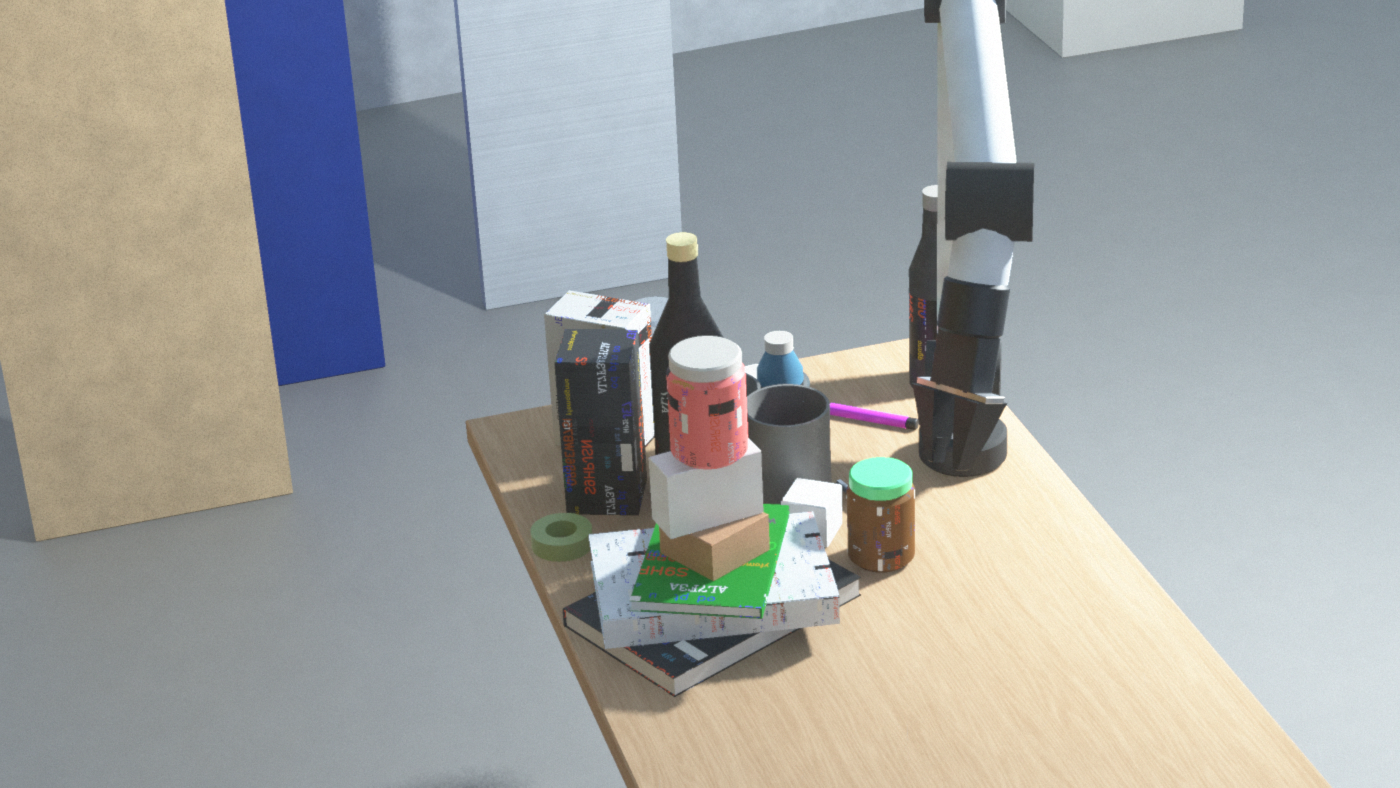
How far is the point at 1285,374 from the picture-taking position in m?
4.101

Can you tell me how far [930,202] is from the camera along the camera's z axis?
2758mm

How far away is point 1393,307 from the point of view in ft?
14.050

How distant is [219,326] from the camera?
3.749 meters

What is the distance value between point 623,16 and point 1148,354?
1.010 meters

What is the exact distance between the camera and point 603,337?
262.2cm

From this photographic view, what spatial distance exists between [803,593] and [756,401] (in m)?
0.298

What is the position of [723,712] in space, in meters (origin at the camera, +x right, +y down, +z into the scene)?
(0.021, 0.288, 2.356)

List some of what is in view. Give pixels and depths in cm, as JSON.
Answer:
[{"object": "mug", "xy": [790, 436], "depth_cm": 259.7}, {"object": "box", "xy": [704, 493], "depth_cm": 241.3}]

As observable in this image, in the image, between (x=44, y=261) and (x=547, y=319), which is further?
(x=44, y=261)

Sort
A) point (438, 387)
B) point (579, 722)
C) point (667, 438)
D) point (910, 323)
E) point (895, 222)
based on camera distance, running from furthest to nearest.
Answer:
point (895, 222), point (438, 387), point (579, 722), point (910, 323), point (667, 438)

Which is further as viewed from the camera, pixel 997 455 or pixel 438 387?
pixel 438 387

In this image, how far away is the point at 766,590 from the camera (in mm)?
2413

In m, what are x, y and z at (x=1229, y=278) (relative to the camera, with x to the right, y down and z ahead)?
(0.895, -0.195, 4.400)

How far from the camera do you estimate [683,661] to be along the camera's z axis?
7.849 feet

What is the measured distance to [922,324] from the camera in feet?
9.239

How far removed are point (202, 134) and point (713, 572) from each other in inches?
58.05

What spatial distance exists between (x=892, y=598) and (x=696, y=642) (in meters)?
0.211
